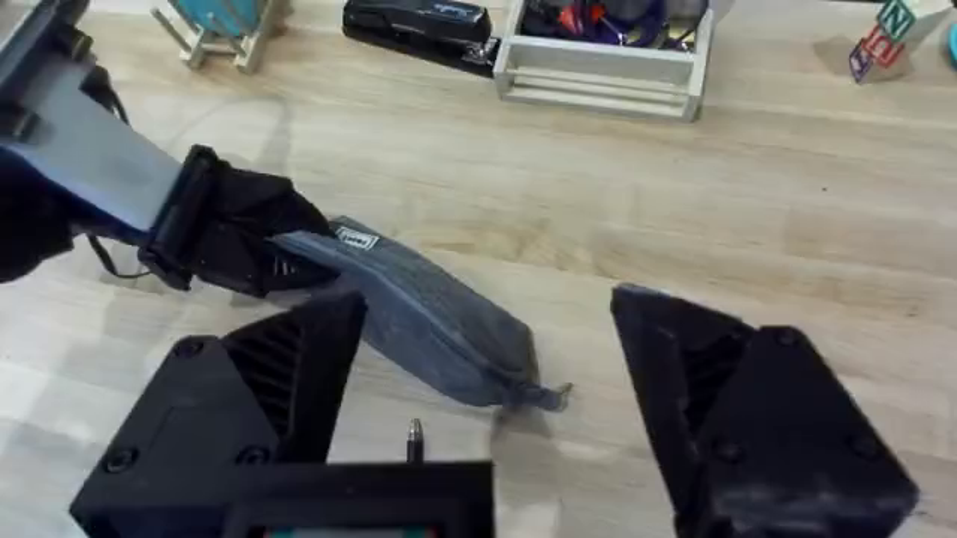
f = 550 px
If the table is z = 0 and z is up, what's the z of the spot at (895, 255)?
Its height is 0.0 centimeters.
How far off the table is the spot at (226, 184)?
It's 10.2 centimeters up.
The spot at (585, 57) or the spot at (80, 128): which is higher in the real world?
The spot at (80, 128) is higher.
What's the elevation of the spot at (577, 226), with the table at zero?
It's 0.0 centimeters up.
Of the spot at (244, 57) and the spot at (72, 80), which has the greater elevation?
It's the spot at (72, 80).
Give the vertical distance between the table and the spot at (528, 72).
Its height is 2.3 centimeters.
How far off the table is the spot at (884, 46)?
Its height is 4.5 centimeters.
